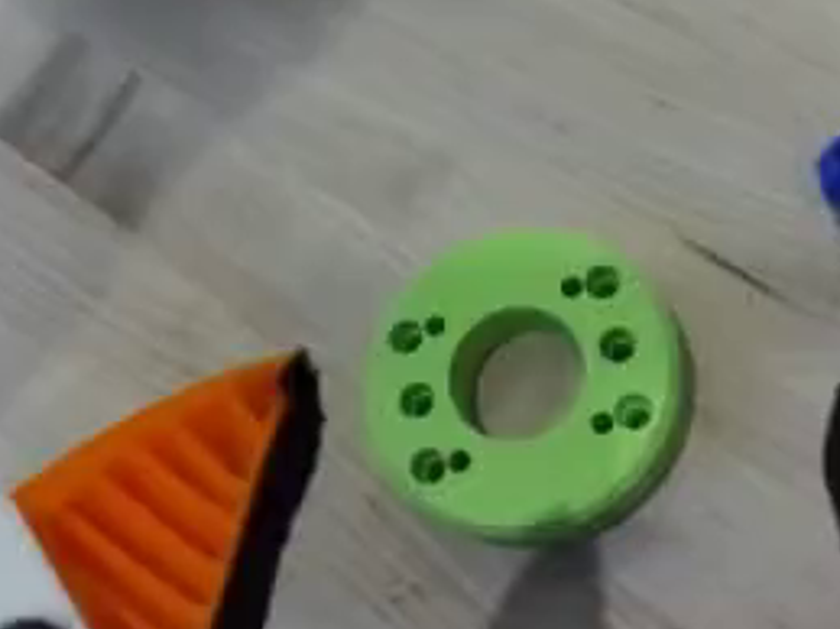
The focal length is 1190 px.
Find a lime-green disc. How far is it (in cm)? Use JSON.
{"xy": [546, 487], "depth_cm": 30.9}
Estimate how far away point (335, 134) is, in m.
0.38
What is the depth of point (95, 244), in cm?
39.0
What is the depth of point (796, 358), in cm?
32.6
